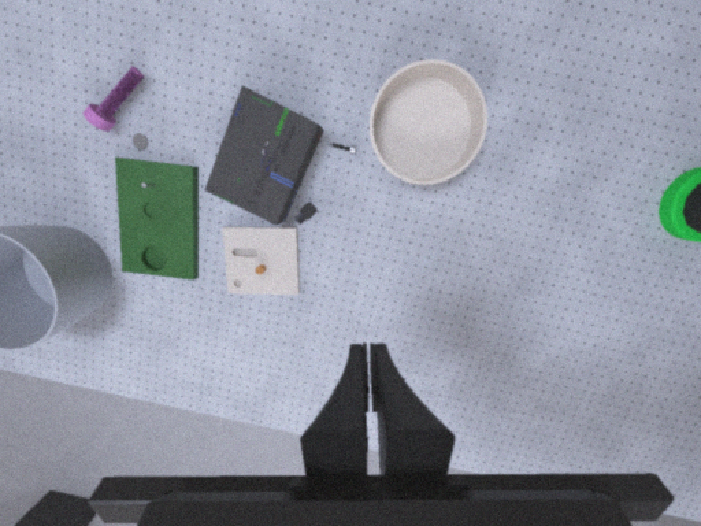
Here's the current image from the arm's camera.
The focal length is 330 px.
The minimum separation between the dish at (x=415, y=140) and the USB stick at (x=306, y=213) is 3.9 in.
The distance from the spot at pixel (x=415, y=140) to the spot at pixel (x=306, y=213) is 6.4 in.
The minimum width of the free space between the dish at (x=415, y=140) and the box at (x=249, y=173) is 2.2 in.
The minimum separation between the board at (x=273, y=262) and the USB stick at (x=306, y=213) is 0.2 in.
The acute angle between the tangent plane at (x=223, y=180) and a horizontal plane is 0 degrees.
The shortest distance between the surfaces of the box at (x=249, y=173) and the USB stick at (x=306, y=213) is 0.4 in.
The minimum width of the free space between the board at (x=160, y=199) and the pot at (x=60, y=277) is 0.9 in.
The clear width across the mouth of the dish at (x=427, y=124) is 4.8 in.
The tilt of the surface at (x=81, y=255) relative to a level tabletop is 83 degrees.
